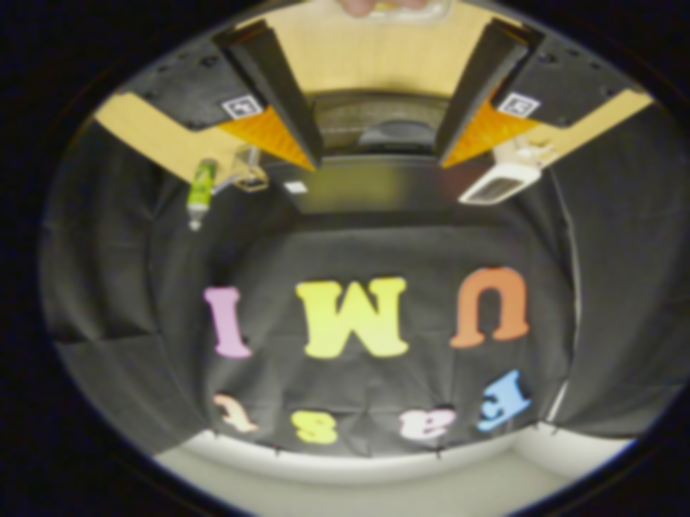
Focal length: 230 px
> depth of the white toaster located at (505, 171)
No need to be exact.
291 millimeters
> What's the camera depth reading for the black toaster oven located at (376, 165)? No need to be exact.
276 millimeters
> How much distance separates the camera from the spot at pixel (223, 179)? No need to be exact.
581 millimeters
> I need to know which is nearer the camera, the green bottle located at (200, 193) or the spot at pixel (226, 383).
The green bottle located at (200, 193)
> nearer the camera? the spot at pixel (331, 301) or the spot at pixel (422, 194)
The spot at pixel (422, 194)
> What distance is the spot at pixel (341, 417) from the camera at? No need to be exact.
709 millimeters
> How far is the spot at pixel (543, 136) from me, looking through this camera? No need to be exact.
303 millimeters
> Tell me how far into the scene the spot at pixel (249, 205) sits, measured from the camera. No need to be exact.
726 millimeters
